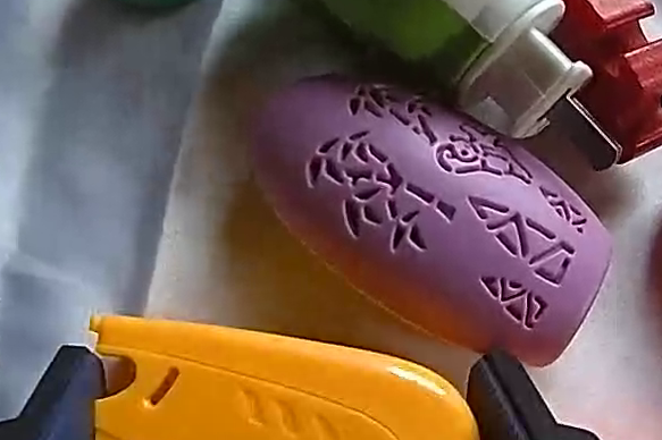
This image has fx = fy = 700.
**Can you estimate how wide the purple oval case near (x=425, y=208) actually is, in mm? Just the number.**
38

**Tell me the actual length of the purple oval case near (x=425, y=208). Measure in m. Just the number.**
0.072

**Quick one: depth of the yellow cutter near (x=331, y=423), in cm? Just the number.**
10.6

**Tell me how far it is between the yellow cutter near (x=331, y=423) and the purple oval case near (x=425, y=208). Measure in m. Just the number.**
0.040

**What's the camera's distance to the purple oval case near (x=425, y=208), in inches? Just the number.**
4.7

